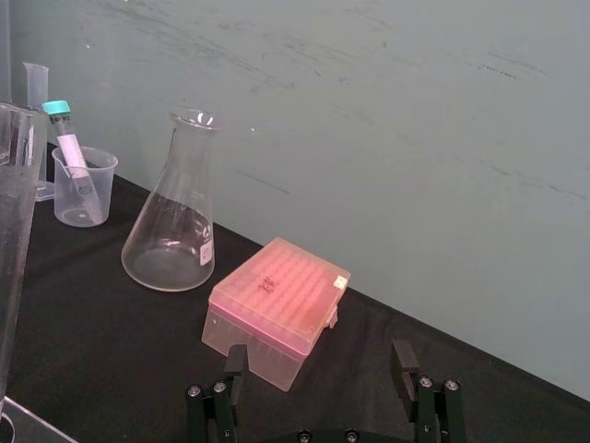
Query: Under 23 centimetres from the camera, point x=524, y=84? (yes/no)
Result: No.
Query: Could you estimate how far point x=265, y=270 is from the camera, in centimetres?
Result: 30.6 centimetres.
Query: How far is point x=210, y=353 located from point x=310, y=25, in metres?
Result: 0.532 metres.
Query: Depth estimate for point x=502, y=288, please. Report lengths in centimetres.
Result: 61.5 centimetres.
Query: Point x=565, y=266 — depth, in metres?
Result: 0.571 metres.
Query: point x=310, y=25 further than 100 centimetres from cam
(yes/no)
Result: No.
